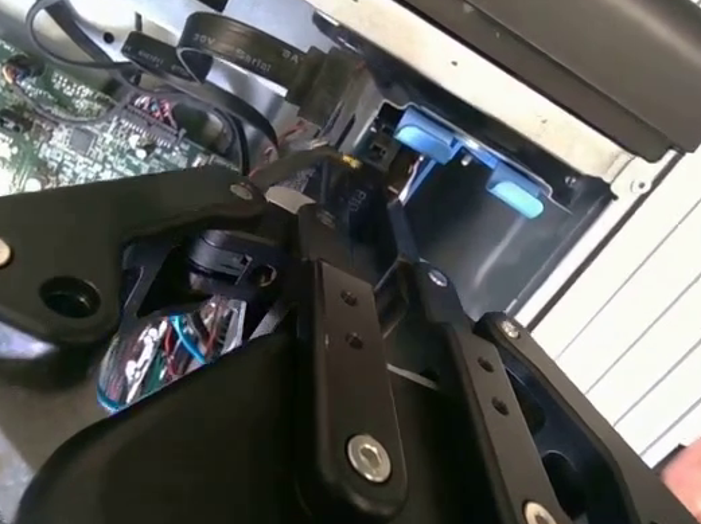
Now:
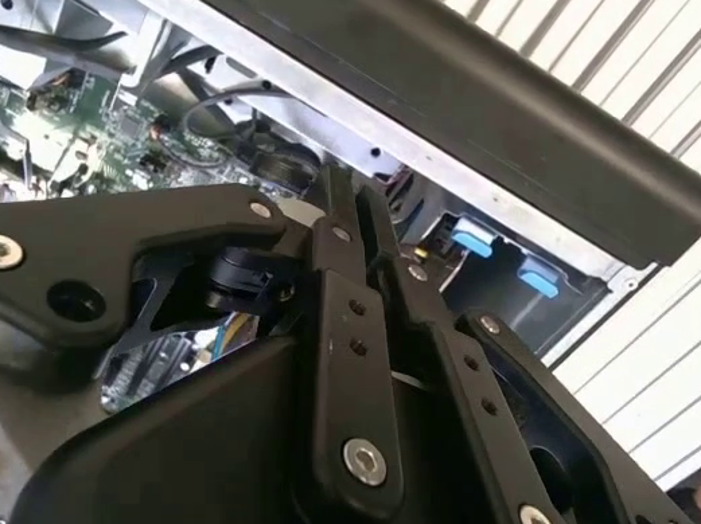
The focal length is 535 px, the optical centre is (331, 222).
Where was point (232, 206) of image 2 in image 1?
on the gripper
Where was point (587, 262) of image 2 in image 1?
[583, 156]
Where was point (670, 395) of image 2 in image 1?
[640, 370]
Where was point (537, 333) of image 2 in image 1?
[512, 279]
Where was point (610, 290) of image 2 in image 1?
[614, 196]
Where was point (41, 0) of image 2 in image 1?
out of view
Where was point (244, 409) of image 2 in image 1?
on the gripper
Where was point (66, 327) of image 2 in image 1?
on the gripper
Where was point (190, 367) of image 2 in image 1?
hidden
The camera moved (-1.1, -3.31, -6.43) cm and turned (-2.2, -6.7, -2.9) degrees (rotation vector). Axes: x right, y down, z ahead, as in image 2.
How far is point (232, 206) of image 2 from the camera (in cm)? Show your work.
Same point in image 1: it moves with the camera, so can't triangulate
Estimated depth ≈ 10.7 cm
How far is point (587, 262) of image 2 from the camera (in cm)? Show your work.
Same point in image 1: (583, 156)
Lens distortion: small
Without the rotation = (583, 156) rotated by (2.2, 6.7, 2.9) degrees = (670, 145)
Disparity in y = 145 − 262 = -117 px
Pixels from centre = 145 − 222 = -77 px
Depth = (focal length × move down − pixels from centre × move ahead) / disparity = (535 × (-3.31) − (-77) × (-6.43)) / (-117) = (-1770.85 − 495.11) / (-117) = -2265.96 / (-117) = 19.4 cm
